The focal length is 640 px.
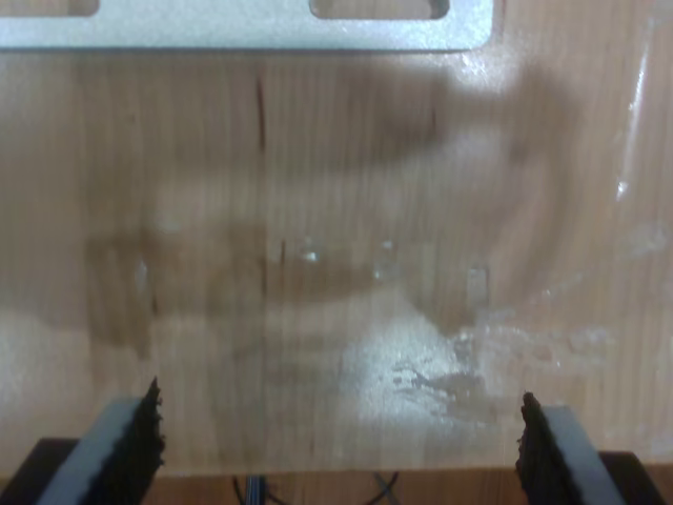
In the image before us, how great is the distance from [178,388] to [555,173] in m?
0.111

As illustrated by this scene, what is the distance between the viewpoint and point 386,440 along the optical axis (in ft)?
0.583

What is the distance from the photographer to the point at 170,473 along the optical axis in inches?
6.87

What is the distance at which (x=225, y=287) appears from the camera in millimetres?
161

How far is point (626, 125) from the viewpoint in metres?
0.158

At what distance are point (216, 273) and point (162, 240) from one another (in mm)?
15

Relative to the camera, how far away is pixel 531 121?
15.5cm

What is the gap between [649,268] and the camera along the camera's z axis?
169 mm

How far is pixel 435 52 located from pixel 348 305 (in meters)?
0.065

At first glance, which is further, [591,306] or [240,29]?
[591,306]

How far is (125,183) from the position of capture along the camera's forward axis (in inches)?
5.96

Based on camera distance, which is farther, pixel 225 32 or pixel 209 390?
pixel 209 390

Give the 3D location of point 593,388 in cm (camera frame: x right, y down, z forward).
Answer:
(6.9, 3.8, 17.8)

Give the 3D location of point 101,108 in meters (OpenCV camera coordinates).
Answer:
(-0.055, -0.032, 0.146)

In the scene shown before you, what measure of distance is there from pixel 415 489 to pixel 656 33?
0.135 meters

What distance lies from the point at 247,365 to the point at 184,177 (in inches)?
2.03

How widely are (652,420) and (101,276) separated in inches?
6.06

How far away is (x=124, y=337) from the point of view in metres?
0.163

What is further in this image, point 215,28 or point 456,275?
point 456,275

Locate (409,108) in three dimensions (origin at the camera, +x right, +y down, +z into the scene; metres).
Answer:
(0.016, -0.033, 0.152)

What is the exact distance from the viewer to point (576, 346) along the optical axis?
6.86 inches
